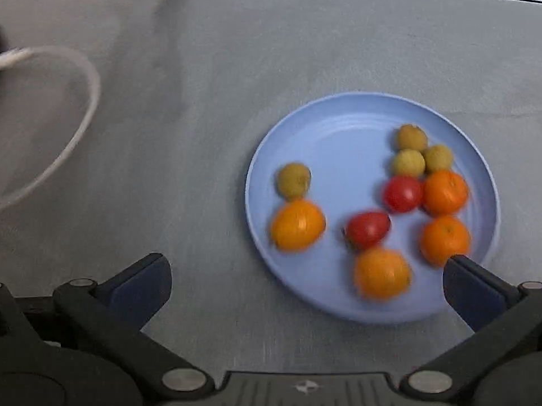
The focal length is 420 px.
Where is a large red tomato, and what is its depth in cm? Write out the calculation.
Pixel: (401, 196)
Edge pixels: (402, 176), (402, 212)
Apparent size = 212 − 176 = 36 px
Real size ≈ 2.7 cm
Distance = focal length × real size / apparent size = 420 × 2.7 / 36 = 31.5 cm
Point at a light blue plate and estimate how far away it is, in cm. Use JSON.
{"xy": [342, 135], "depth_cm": 35.1}
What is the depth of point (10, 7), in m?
0.22
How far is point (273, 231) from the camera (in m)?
0.28
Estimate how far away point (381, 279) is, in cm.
25.9
